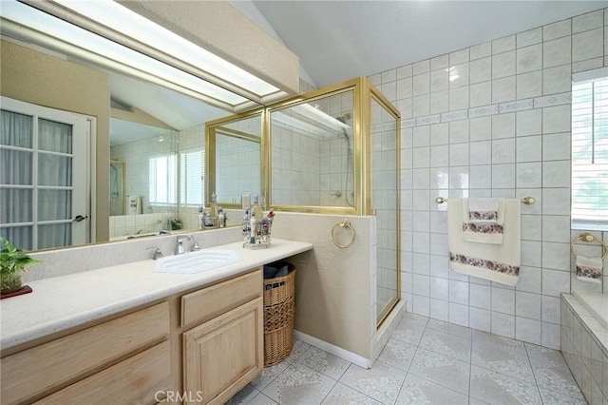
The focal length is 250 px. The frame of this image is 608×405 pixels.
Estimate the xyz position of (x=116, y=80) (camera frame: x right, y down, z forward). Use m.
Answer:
(-1.02, -0.66, 1.35)

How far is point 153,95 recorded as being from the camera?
1506mm

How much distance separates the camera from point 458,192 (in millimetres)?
2150

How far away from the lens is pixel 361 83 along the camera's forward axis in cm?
169

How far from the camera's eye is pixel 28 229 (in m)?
1.08

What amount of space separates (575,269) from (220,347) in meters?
2.39

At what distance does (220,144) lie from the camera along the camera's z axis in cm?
195

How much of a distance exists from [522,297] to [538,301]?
0.09 meters

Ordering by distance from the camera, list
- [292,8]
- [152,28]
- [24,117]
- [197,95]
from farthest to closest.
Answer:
[292,8] → [197,95] → [152,28] → [24,117]

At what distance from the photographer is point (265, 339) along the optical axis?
1.64 m

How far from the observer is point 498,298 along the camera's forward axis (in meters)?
2.02

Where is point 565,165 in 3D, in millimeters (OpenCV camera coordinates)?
(1874, -262, 1772)

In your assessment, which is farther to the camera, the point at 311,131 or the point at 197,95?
the point at 311,131

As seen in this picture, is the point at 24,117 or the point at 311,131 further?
the point at 311,131

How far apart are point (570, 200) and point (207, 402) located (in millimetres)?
2592

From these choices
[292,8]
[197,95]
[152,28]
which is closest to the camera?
[152,28]

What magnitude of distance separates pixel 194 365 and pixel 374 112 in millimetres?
1942

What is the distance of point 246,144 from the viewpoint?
215cm

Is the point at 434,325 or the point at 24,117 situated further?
the point at 434,325

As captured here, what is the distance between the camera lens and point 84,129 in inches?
48.8

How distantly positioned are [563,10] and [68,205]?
3.28 metres

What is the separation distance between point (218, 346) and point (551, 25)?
3.04 meters

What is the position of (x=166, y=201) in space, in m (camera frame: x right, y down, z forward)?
(-0.86, -0.01, 1.55)
